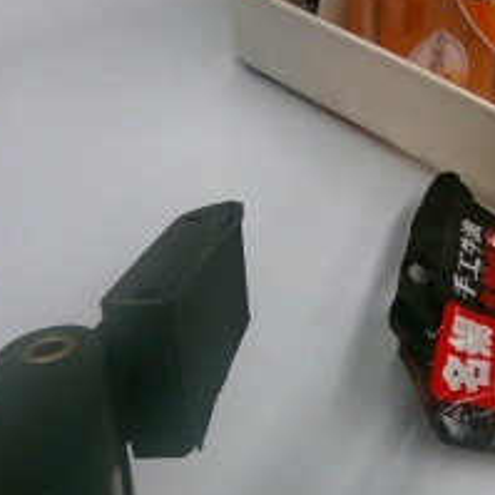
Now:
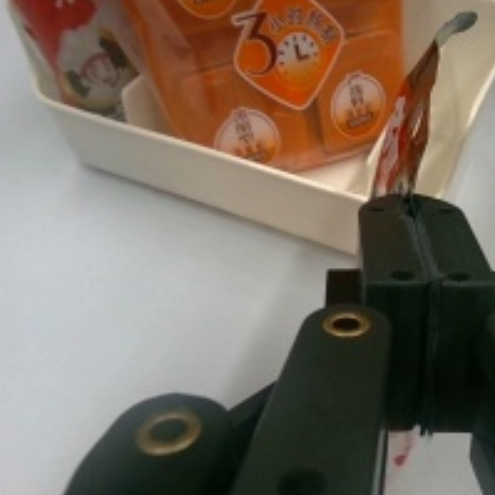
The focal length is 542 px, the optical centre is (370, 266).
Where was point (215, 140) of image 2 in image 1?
[406, 59]
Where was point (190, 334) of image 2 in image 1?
[341, 257]
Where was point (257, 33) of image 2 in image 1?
out of view
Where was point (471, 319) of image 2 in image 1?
on the gripper
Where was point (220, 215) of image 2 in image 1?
[377, 146]
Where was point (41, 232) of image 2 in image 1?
[191, 118]
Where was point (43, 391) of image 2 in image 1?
hidden
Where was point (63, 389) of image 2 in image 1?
hidden
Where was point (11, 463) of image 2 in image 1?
hidden
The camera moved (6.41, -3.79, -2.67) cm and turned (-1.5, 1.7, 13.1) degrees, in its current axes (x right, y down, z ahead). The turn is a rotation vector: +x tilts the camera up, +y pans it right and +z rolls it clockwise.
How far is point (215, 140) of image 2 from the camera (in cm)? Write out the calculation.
Same point in image 1: (406, 59)
Lens distortion: small
Corrected for the turn = (406, 59) rotated by (1.5, -1.7, -13.1) degrees = (340, 42)
Disparity in x = 340 - 215 = 125 px
Pixels from centre = 340 - 370 = -30 px
Depth = (focal length · move right - pixels from centre · move ahead) / disparity = (542 · 6.41 - (-30) · (-2.67)) / 125 = (3474.22 - 80.1) / 125 = 3394.12 / 125 = 27.2 cm
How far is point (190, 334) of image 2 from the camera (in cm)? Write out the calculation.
Same point in image 1: (341, 257)
Lens distortion: small
Corrected for the turn = (341, 257) rotated by (1.5, -1.7, -13.1) degrees = (322, 252)
Disparity in x = 322 - 190 = 132 px
Pixels from centre = 322 - 370 = -48 px
Depth = (focal length · move right - pixels from centre · move ahead) / disparity = (542 · 6.41 - (-48) · (-2.67)) / 132 = (3474.22 - 128.16) / 132 = 3346.06 / 132 = 25.3 cm
